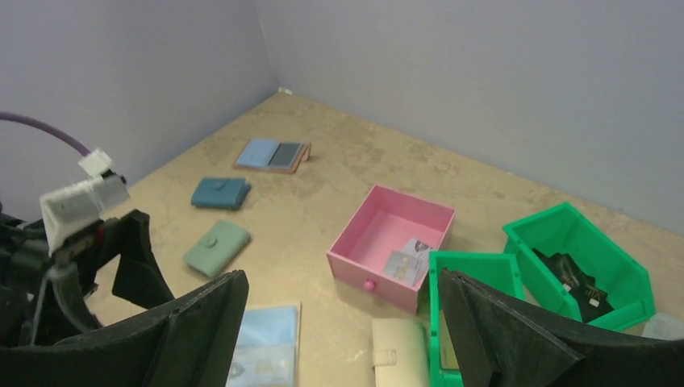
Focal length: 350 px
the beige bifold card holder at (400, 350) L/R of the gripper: right
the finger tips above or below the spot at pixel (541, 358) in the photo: above
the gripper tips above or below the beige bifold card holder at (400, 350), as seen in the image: above
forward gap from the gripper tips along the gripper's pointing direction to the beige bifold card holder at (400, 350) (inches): 4.9
